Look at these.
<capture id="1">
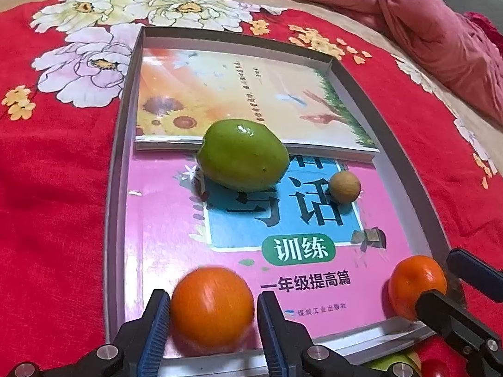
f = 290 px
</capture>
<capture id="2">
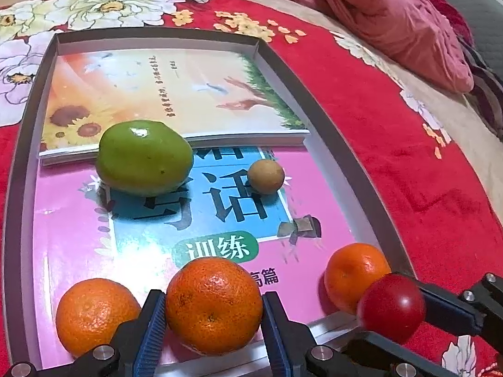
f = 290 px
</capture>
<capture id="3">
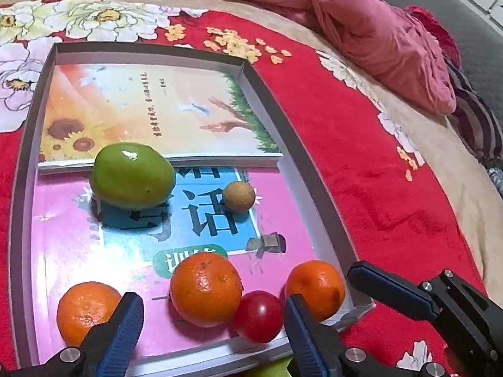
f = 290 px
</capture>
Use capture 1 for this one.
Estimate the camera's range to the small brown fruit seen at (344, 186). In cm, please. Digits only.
18.0

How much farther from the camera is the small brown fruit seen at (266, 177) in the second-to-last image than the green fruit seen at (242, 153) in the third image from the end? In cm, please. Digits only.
2.4

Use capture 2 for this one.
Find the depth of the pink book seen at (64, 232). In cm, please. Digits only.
14.3

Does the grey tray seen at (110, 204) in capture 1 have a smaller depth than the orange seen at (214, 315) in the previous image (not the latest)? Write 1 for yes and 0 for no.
0

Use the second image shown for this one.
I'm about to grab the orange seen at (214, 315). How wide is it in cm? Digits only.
3.8

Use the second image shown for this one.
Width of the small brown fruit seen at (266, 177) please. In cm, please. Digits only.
2.5

